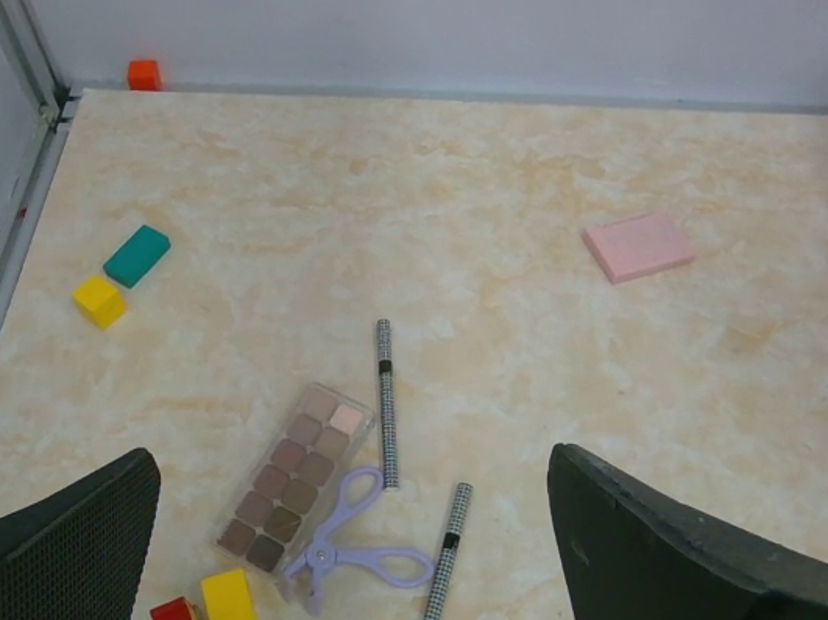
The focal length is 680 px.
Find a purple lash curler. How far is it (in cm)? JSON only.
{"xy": [320, 556], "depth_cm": 40.5}
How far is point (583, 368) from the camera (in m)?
0.487
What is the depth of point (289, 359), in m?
0.488
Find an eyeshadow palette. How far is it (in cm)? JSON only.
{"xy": [284, 494], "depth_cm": 43.4}
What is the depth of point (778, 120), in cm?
61.7
